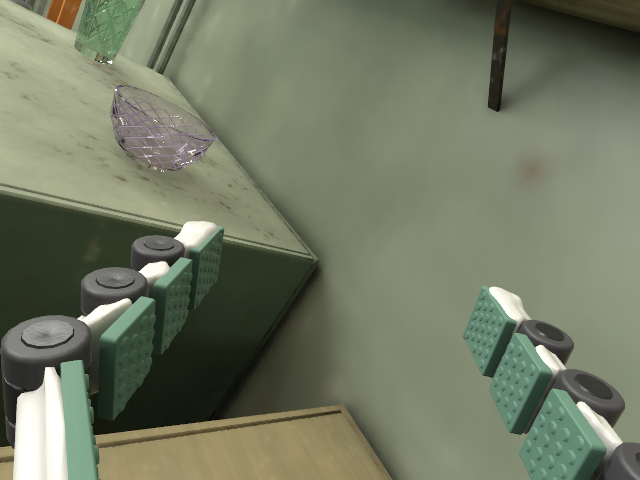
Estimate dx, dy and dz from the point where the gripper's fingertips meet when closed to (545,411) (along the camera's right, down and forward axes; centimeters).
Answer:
(4.5, 2.2, -4.5)

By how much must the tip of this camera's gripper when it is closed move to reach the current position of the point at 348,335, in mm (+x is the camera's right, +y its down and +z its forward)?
(37, 135, 542)

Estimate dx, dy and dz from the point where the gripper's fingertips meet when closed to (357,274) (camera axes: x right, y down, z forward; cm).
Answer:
(5.2, 3.7, 55.2)

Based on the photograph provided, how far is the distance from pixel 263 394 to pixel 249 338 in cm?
11.7

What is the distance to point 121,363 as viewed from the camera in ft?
0.29

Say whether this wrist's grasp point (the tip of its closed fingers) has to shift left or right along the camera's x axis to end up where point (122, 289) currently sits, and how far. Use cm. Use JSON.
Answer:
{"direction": "left", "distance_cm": 5.6}

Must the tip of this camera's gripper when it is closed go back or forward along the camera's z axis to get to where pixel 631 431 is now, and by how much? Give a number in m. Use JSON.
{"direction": "forward", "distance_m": 0.274}

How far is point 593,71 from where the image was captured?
508 millimetres

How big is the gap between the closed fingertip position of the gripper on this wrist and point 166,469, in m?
0.37

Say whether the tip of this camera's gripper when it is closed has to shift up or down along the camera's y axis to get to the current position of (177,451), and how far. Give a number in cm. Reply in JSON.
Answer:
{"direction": "down", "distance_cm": 19.8}

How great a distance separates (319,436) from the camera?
0.57 meters

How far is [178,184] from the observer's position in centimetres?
69.2

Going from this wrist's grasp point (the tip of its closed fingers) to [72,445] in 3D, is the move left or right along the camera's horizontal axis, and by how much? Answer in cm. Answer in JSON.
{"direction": "left", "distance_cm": 4.6}

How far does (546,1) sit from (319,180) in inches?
17.14

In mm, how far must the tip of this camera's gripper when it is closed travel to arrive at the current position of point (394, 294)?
510

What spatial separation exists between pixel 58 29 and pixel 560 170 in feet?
4.08

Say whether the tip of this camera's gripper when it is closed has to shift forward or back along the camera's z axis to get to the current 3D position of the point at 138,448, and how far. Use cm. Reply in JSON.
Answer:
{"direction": "forward", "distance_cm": 27.0}

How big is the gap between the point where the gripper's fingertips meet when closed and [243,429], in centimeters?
42.8

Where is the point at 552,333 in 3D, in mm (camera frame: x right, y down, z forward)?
(69, 28, 127)

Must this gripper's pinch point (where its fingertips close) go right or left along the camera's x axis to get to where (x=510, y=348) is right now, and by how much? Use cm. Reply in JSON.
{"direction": "right", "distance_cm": 4.6}
